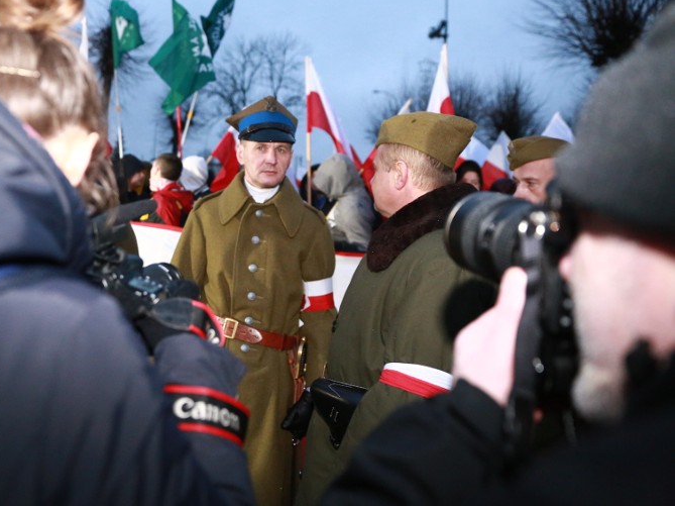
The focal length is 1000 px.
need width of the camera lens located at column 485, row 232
Approximately 8.0 cm.
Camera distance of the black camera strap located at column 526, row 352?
Approximately 84.7 cm.
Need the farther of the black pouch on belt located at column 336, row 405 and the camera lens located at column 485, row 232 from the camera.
The black pouch on belt.
